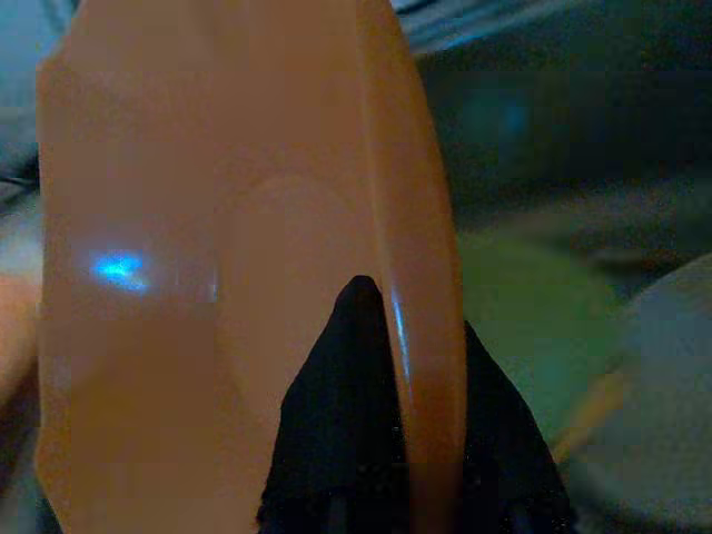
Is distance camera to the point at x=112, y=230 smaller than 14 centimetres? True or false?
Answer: false
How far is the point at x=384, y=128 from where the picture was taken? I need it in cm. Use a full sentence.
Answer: The point at x=384, y=128 appears at a camera distance of 6.9 centimetres.
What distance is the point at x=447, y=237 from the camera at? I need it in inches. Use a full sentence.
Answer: The point at x=447, y=237 is at a depth of 2.6 inches.
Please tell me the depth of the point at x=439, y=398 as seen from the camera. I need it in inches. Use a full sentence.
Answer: The range from the camera to the point at x=439, y=398 is 2.4 inches.
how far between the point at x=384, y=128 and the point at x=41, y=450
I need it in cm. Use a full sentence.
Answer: The Euclidean distance from the point at x=384, y=128 to the point at x=41, y=450 measures 21.2 centimetres.
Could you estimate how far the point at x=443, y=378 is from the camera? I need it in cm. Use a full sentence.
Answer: From the lens, the point at x=443, y=378 is about 6.2 centimetres away.
